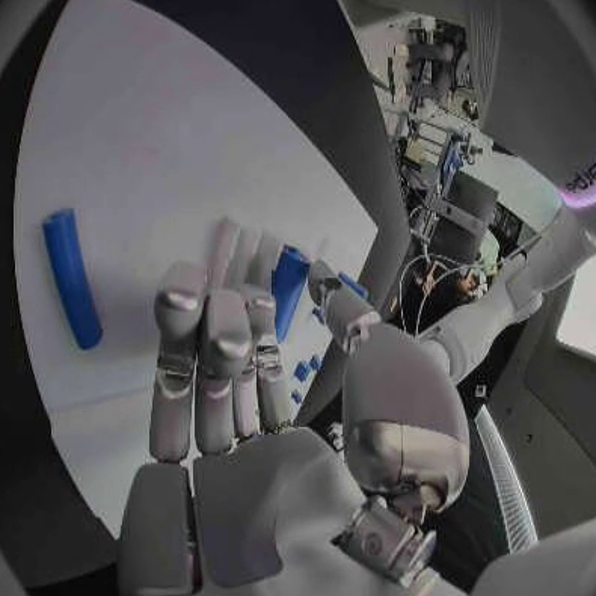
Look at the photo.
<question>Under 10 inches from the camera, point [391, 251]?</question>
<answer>No.</answer>
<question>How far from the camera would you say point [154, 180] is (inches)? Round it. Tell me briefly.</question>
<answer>From where the picture was taken, point [154, 180] is about 3 inches away.</answer>
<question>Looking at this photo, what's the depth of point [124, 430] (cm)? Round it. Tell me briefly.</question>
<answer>Looking through the camera, point [124, 430] is about 11 centimeters away.</answer>
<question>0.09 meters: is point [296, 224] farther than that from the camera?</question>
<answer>Yes.</answer>
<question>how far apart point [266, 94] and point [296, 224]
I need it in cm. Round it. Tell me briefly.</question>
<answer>The actual distance between point [266, 94] and point [296, 224] is close to 9 centimeters.</answer>
